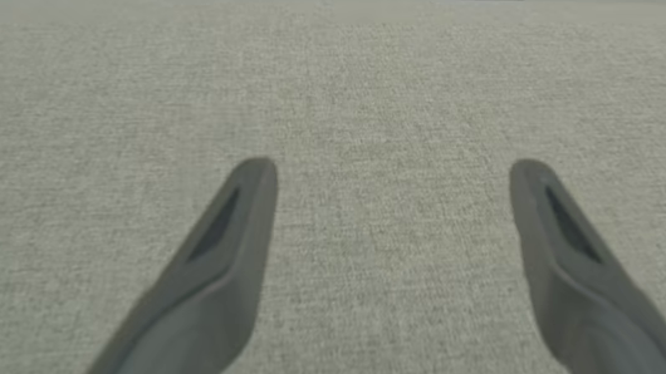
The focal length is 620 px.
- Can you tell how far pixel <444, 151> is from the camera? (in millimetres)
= 214
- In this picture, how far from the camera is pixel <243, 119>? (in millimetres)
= 227
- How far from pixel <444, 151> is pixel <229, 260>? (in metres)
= 0.142
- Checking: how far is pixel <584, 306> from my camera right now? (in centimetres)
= 7.1
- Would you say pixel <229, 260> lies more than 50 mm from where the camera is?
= Yes
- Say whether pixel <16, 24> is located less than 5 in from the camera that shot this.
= No
